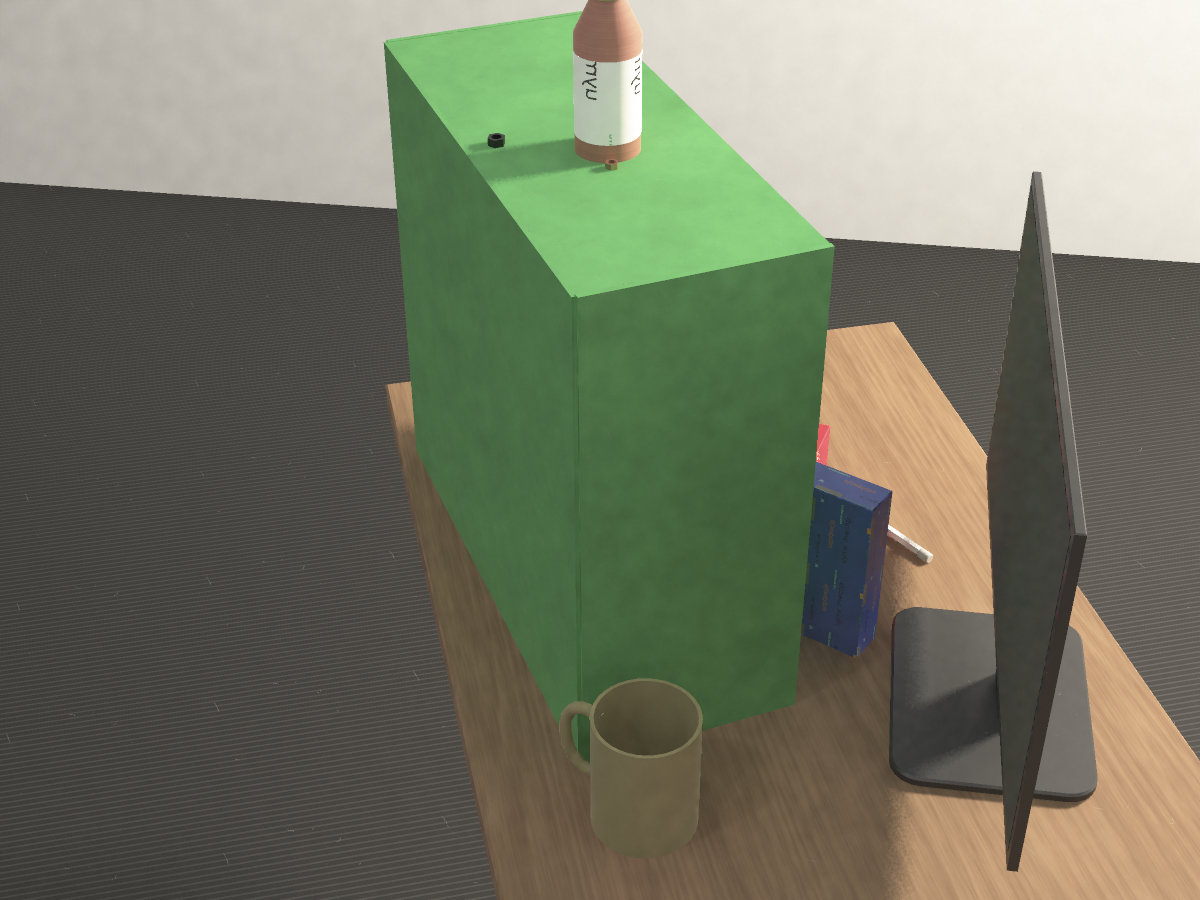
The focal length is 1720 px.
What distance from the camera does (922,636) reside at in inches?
61.27

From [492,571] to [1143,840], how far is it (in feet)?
2.00

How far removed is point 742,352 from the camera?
4.129 feet

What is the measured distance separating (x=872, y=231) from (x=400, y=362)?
3.856 ft

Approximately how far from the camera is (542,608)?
1.44 metres

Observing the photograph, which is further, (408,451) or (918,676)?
(408,451)

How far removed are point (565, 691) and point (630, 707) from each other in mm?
76

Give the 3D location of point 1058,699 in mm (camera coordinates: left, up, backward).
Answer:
(-397, -216, -1490)

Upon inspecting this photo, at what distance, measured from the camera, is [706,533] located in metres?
1.35

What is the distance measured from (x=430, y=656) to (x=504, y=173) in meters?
1.64

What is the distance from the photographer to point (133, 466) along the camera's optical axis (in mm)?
3304

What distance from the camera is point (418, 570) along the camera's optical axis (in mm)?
3047

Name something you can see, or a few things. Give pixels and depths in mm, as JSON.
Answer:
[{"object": "mug", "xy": [641, 786], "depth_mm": 1312}]

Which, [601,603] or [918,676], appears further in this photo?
[918,676]

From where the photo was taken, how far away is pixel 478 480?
156.6cm

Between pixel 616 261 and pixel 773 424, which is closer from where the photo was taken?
pixel 616 261

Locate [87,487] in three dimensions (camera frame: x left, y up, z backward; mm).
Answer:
(969, -71, -3250)

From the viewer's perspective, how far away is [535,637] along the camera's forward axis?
1490 mm
